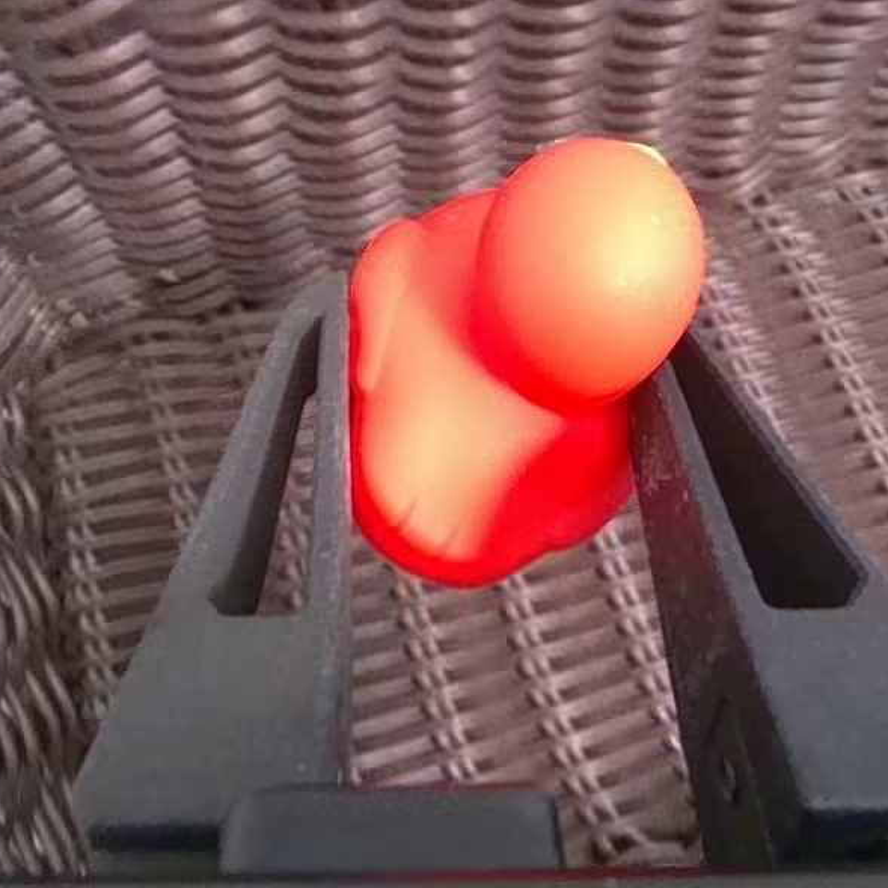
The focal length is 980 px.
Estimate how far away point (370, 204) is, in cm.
20.0
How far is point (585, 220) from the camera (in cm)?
9.0
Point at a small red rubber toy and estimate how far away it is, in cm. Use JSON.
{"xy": [531, 347], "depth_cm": 9.4}
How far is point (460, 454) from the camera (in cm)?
10.3
